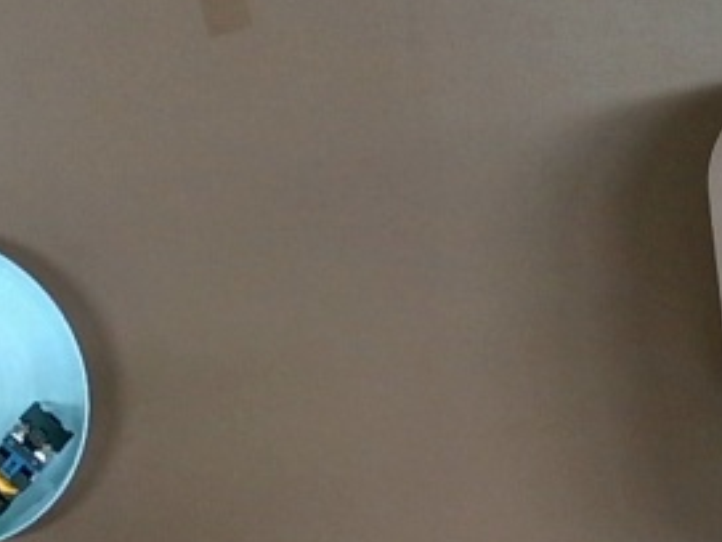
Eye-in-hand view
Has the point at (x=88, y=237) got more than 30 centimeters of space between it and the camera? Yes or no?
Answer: yes
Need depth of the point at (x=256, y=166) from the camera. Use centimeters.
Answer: 55.6 centimeters
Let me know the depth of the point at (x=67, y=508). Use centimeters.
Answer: 57.7 centimeters
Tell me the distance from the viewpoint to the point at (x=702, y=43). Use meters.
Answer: 0.549 meters
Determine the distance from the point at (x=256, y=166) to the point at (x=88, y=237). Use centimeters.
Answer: 10.1 centimeters
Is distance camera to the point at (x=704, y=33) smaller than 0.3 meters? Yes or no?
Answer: no
